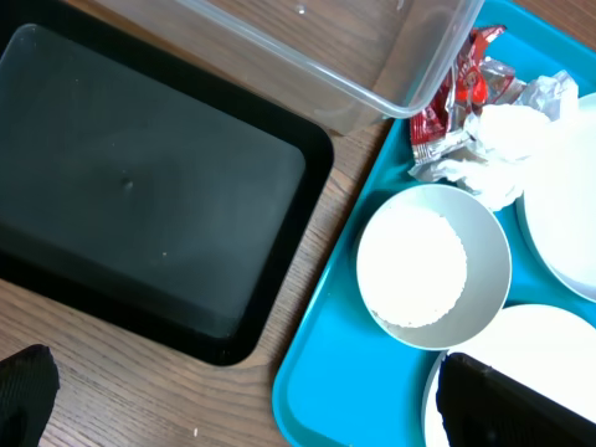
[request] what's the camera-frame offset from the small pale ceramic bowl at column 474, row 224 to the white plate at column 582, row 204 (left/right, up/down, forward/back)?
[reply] 12.4 cm to the right, 1.8 cm up and 4.5 cm forward
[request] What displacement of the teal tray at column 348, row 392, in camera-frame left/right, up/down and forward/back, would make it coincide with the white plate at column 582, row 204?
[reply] 21.9 cm to the right, 15.6 cm up and 3.0 cm forward
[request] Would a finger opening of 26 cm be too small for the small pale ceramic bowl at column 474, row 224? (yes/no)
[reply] no
